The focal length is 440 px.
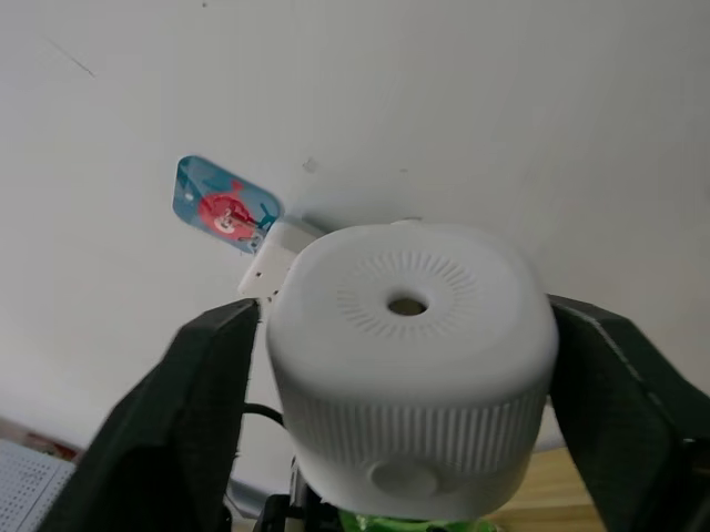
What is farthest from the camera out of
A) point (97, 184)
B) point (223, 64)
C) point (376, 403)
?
point (97, 184)

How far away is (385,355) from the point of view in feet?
0.245

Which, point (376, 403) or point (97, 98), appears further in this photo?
point (97, 98)

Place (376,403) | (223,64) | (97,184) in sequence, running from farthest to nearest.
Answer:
1. (97,184)
2. (223,64)
3. (376,403)

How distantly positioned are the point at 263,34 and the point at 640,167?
0.213m

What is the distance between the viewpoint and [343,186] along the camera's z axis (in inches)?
11.71

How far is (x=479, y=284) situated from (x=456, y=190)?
0.658 ft

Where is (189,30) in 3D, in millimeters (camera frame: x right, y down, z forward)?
(-94, -133, 242)

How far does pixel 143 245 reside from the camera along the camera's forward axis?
39.5 centimetres

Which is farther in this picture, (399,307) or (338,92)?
(338,92)

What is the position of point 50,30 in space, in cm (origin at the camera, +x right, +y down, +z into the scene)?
(-18.6, -14.4, 26.1)

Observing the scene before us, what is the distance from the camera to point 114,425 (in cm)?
6.2

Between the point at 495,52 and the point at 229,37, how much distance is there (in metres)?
0.143

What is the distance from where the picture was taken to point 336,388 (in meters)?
0.073

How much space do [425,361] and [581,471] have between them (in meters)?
0.036

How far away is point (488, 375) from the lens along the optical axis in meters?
0.071

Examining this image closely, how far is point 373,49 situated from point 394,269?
6.93 inches

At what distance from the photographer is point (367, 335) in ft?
0.258

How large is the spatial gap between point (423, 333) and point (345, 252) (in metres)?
0.029

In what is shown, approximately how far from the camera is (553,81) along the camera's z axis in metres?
0.210

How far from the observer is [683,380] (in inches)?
2.46

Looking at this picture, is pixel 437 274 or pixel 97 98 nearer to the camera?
pixel 437 274

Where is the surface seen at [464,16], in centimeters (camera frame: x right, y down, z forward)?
(5.0, -11.7, 20.1)
